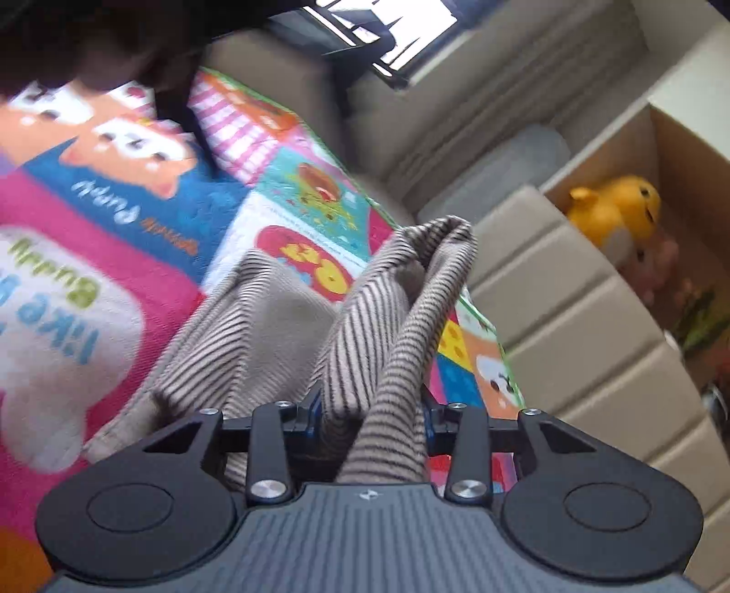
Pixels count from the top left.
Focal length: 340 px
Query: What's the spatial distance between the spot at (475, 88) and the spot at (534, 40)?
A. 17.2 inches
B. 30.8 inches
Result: A.
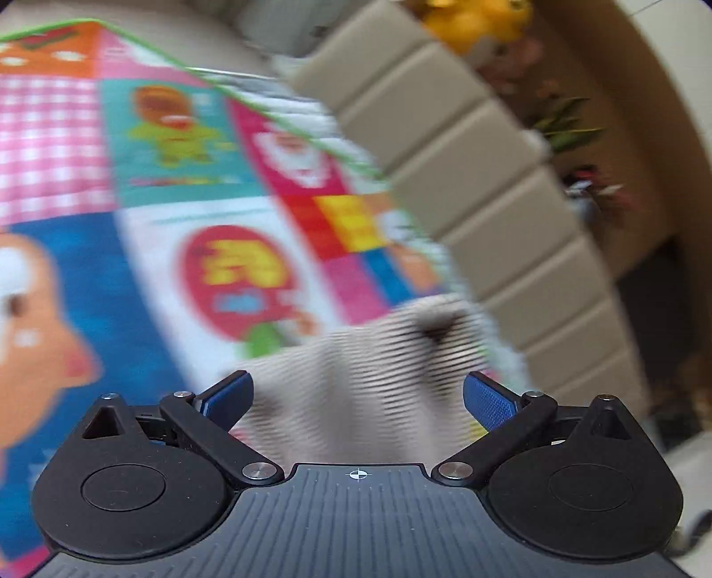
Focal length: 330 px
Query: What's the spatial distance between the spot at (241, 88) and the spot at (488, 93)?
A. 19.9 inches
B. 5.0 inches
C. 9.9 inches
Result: A.
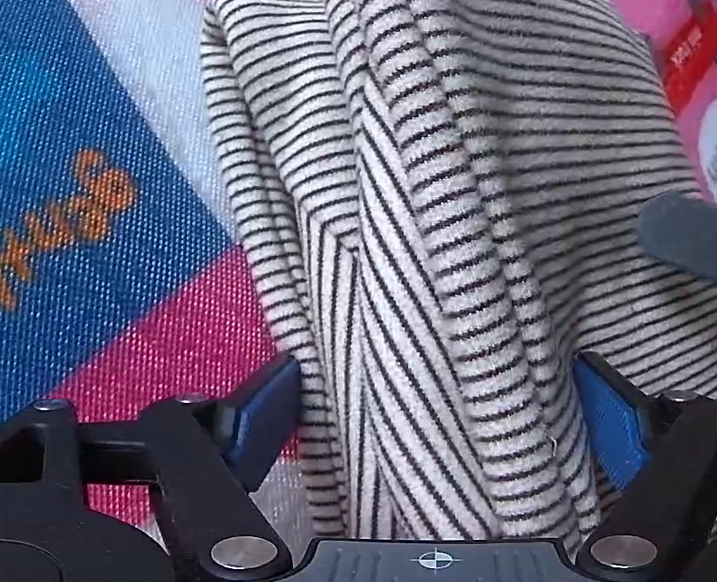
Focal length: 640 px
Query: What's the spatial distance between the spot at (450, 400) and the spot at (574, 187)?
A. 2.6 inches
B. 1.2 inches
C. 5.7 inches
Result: A.
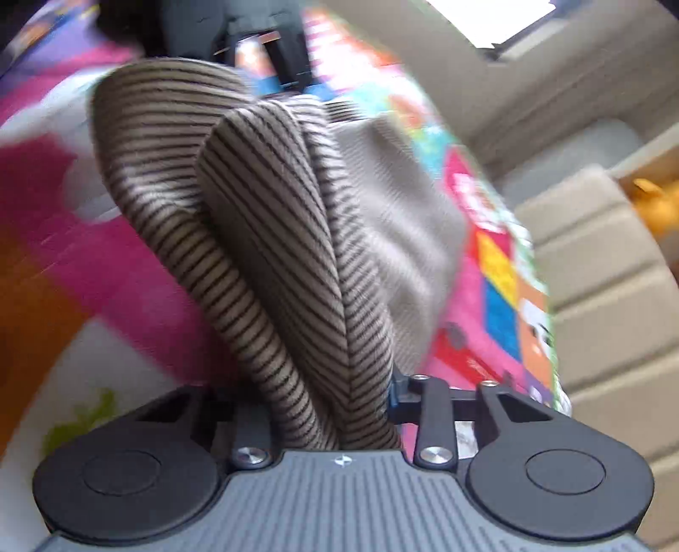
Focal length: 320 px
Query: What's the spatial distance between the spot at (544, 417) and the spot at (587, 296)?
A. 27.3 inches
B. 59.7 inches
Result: A.
